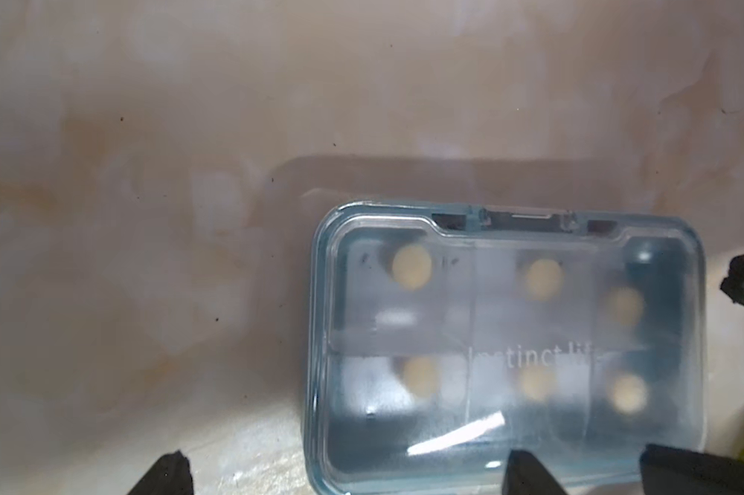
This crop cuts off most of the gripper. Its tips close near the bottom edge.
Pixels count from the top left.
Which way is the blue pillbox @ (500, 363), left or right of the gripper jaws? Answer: Right, judging by the image.
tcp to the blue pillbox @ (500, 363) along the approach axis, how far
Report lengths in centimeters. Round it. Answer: 4 cm forward.
